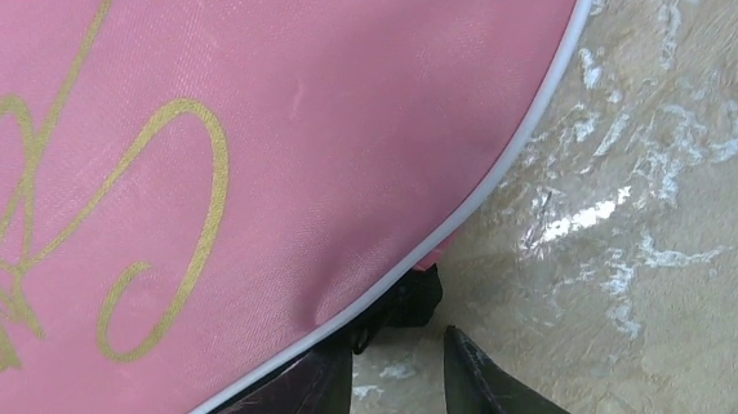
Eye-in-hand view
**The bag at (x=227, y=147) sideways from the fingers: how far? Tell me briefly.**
4.2 cm to the left or so.

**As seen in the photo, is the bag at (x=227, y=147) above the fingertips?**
Yes.

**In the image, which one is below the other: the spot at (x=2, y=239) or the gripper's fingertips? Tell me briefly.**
In the image, the gripper's fingertips are below the spot at (x=2, y=239).

